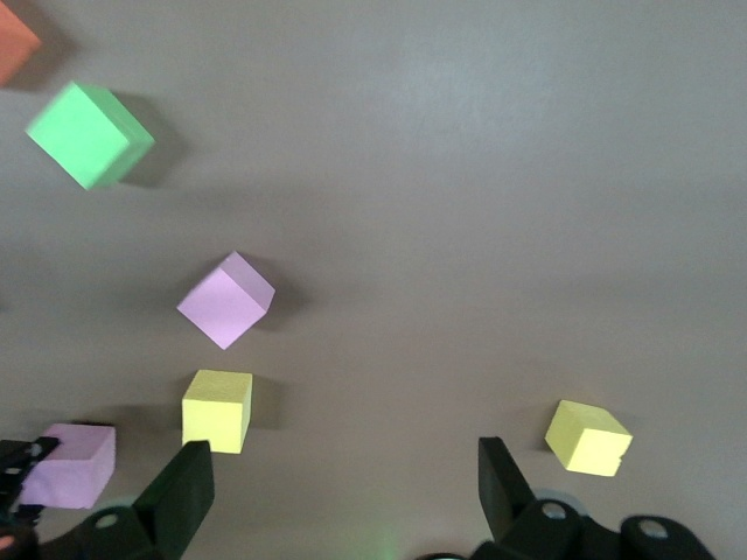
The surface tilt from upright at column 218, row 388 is 3°.
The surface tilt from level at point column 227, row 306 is 1°.
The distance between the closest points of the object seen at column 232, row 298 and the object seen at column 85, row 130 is 5in.
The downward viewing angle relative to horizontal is 72°.
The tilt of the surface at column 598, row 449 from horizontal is 2°.
